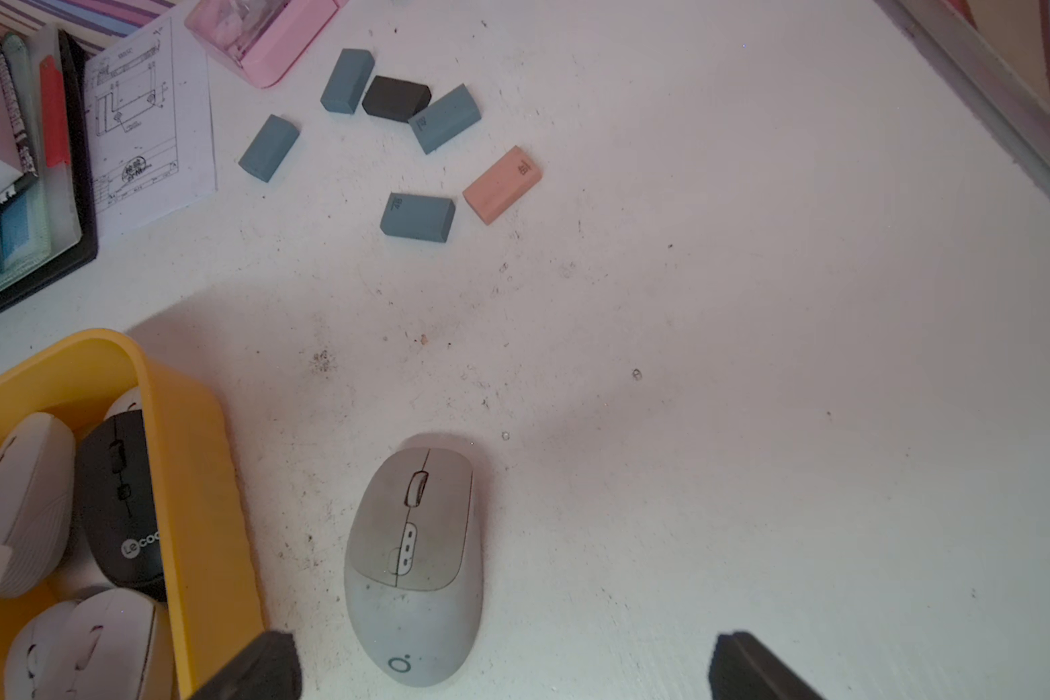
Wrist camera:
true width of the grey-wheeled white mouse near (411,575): 6.5 cm
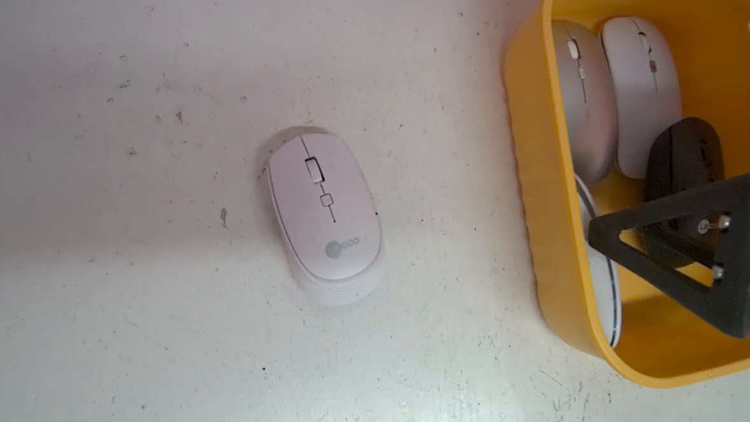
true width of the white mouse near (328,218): 5.6 cm
